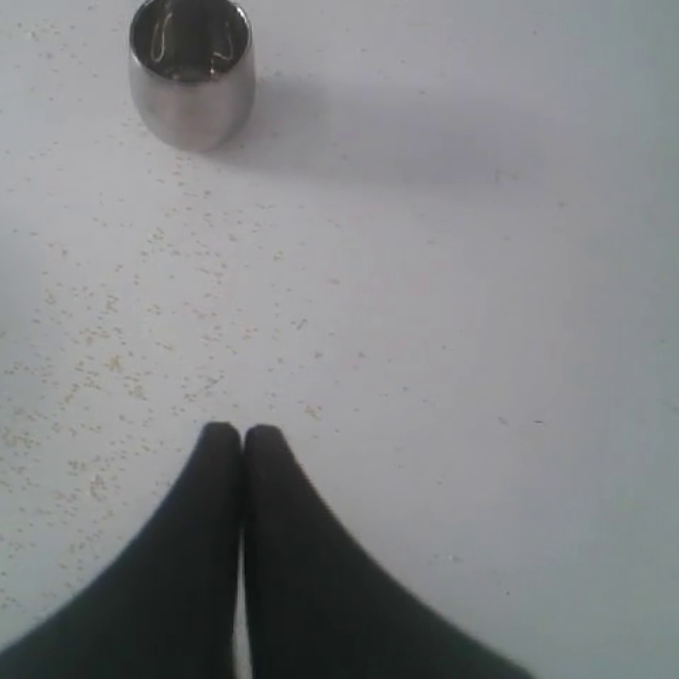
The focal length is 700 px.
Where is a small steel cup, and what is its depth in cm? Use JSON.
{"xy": [191, 68], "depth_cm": 46.2}
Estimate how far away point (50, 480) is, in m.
0.39
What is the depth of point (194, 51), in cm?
45.4
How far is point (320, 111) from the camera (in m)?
0.49
